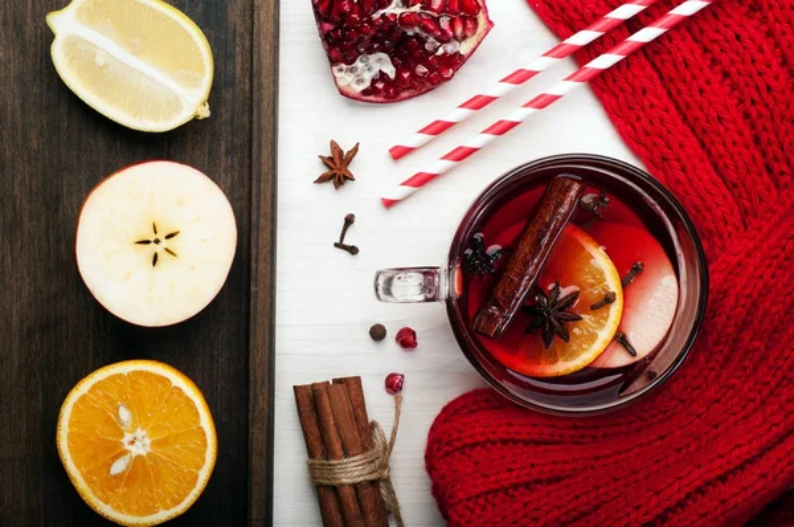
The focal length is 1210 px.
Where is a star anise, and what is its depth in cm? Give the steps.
Pixel: (552, 314)
Opposite edges: (547, 348), (559, 282)
Size in pixels = √((559 - 547)² + (348 - 282)²) = 67 px
Real size ≈ 3.0 cm
Depth = focal length · real size / size in pixels = 1210 · 3.0 / 67 = 54.2 cm
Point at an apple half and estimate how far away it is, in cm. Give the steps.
Pixel: (155, 242)
Opposite edges: (121, 318), (191, 167)
Size in pixels = √((191 - 121)² + (318 - 167)²) = 166 px
Real size ≈ 7.4 cm
Depth = focal length · real size / size in pixels = 1210 · 7.4 / 166 = 53.9 cm
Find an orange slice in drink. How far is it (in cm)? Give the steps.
Pixel: (593, 323)
Opposite edges: (543, 376), (598, 245)
Size in pixels = √((598 - 543)² + (376 - 245)²) = 142 px
Real size ≈ 6.3 cm
Depth = focal length · real size / size in pixels = 1210 · 6.3 / 142 = 53.7 cm
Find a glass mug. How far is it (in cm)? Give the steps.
Pixel: (576, 384)
Opposite edges: (380, 299), (705, 276)
Size in pixels = √((705 - 380)² + (299 - 276)²) = 326 px
Real size ≈ 14.3 cm
Depth = focal length · real size / size in pixels = 1210 · 14.3 / 326 = 53.1 cm
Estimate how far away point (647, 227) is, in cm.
53.8
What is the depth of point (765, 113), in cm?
54.4
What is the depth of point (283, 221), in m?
0.559
